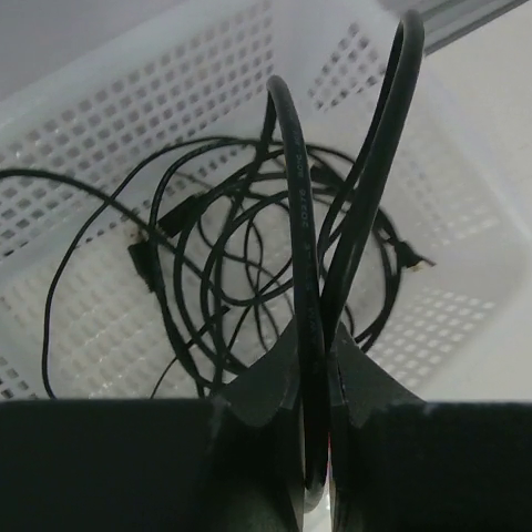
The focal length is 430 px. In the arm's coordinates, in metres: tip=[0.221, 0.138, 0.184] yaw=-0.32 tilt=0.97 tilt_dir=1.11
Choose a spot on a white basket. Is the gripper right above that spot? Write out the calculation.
White basket: at (184, 77)
Going straight down, the gripper lands at: (304, 330)
Gap right in the image ≈ -0.052 m
Gap up in the image ≈ 0.154 m
Image right, in the arm's axes = (cos(yaw), sin(yaw)) = (cos(-0.32), sin(-0.32)) = (0.949, -0.315)
Image up, in the arm's axes = (-sin(yaw), cos(yaw)) = (0.315, 0.949)
Move = gap right × image right + gap up × image up = -0.052 × (0.949, -0.315) + 0.154 × (0.315, 0.949) = (-0.001, 0.163) m
Target = tip + move = (0.221, 0.138) + (-0.001, 0.163) = (0.220, 0.301) m
Distance to move = √((-0.001)² + 0.163²) = 0.163 m
Lined up (within 0.02 m)? 0.163 ≥ 0.02, so no
